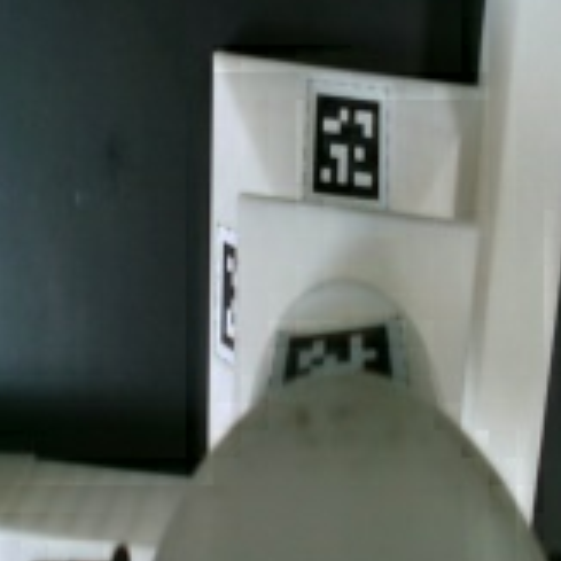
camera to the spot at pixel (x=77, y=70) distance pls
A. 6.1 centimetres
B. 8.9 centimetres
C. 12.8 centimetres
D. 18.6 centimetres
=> D
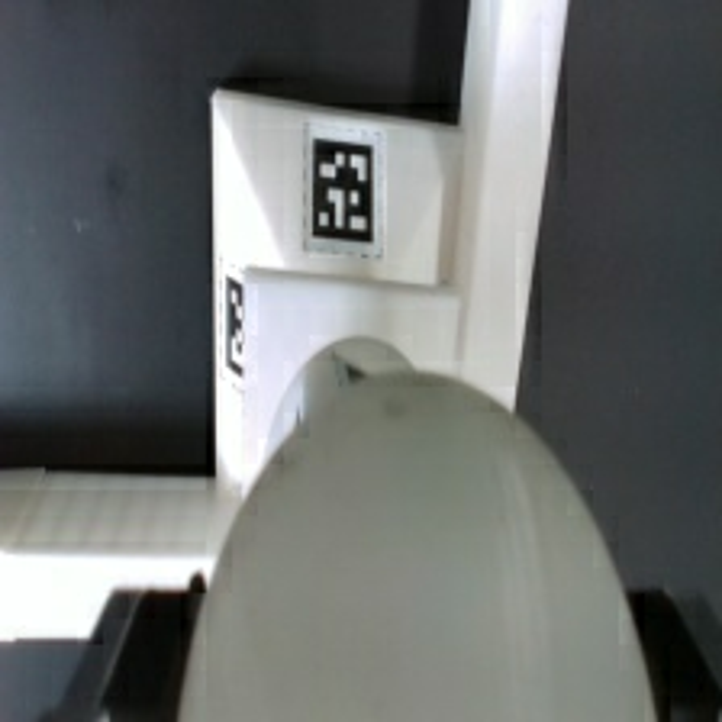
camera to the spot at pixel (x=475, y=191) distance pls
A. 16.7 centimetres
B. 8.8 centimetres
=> A
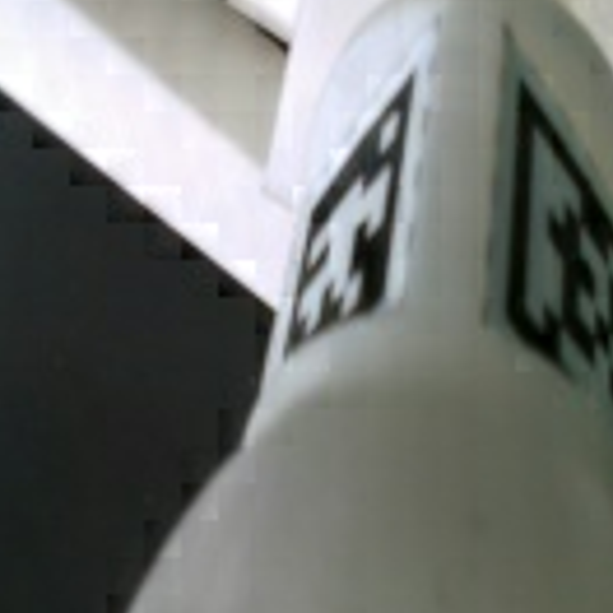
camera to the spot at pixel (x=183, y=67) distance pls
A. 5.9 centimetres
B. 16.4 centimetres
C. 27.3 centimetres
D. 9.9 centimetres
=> B
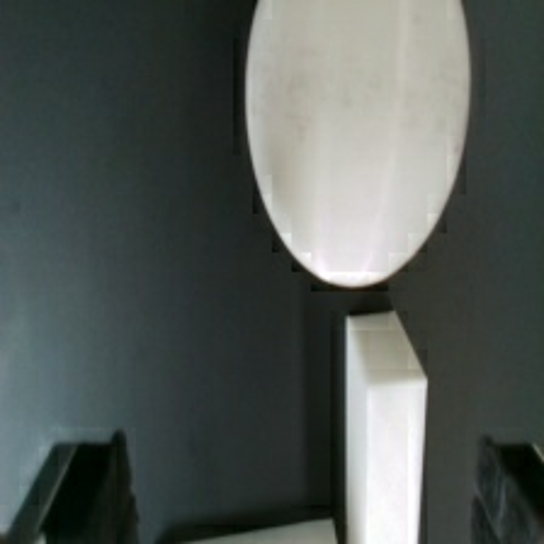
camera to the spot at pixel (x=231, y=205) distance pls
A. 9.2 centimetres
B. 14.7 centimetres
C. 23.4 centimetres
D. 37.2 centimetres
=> B
